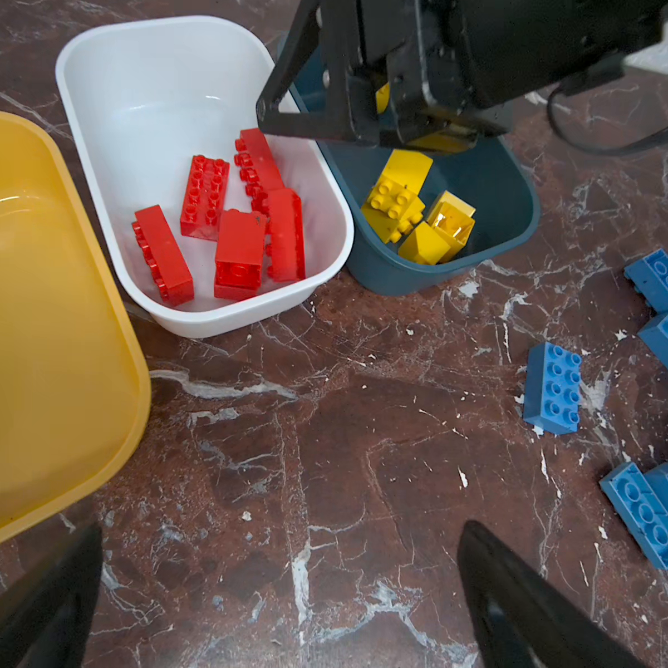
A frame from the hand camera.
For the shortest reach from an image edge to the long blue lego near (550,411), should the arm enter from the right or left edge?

right

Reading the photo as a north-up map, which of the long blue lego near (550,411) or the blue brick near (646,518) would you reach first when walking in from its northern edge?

the long blue lego

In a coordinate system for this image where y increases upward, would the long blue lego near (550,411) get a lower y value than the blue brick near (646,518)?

no

